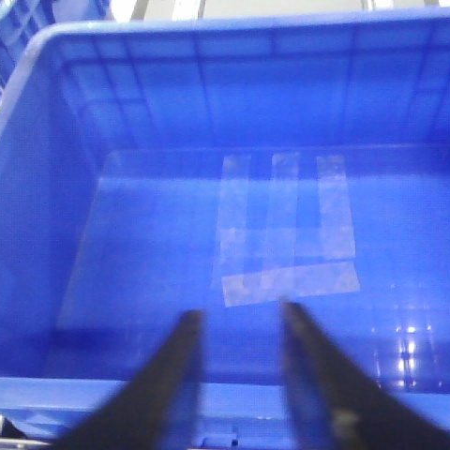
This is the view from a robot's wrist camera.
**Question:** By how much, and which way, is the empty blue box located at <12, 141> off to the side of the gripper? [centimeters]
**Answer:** Left 17.0cm.

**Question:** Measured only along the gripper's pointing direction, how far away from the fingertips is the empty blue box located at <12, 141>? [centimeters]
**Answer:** About 25.4cm.

